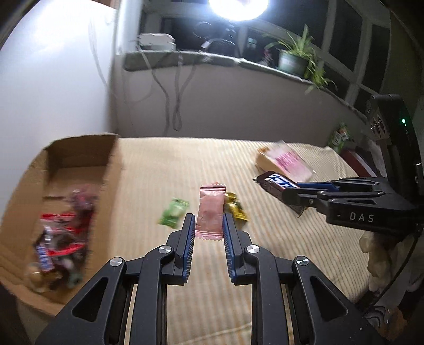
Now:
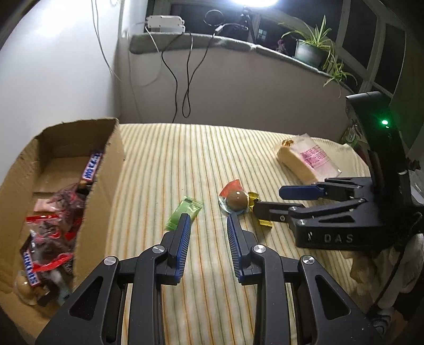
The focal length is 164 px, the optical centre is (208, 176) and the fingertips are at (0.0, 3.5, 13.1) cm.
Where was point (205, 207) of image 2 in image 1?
[191, 206]
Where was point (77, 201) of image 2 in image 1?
[86, 202]
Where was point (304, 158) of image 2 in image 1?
[278, 162]
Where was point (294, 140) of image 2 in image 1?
[270, 147]
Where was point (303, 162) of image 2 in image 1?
[278, 166]
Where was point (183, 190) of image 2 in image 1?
[173, 193]
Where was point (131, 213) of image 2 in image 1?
[130, 214]
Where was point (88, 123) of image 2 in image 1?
[92, 138]
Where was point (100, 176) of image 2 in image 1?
[103, 182]
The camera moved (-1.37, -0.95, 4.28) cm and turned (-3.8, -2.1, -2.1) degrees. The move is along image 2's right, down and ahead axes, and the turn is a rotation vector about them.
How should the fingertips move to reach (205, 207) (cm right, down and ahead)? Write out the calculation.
In image 1: (191, 206)
Lens distortion: small
Without the rotation = (191, 206) rotated by (3.8, 2.1, 2.1) degrees = (196, 194)
Disparity in y = 194 - 207 = -13 px
Pixels from centre = 194 - 176 = 18 px
Depth = (focal length * move down - pixels from centre * move ahead) / disparity = (164 * (-0.95) - 18 * 4.28) / (-13) = (-155.8 - 77.04) / (-13) = -232.84 / (-13) = 17.9 cm
Right of the camera = (x - centre x) * depth / focal length = (205 - 208) * 17.9 / 164 = -0.3 cm
Down from the camera = (y - centre y) * depth / focal length = (207 - 176) * 17.9 / 164 = 3.4 cm
Offset = (right, down, depth) - fingertips = (-0.3, 3.4, 17.9) - (0.0, 3.5, 13.1) = (-0.3, -0.1, 4.8) cm
If I closed now, would that point be between the fingertips? no
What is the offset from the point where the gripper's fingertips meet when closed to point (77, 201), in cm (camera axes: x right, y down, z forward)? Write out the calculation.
In image 1: (86, 202)
Lens distortion: too large to triangulate
Estimated depth ~ 12.3 cm
Right of the camera ~ -13.1 cm
Down from the camera ~ 2.4 cm
Offset = (right, down, depth) - fingertips = (-13.1, 2.4, 12.3) - (0.0, 3.5, 13.1) = (-13.1, -1.1, -0.8) cm
If I closed now, would that point be between the fingertips? no
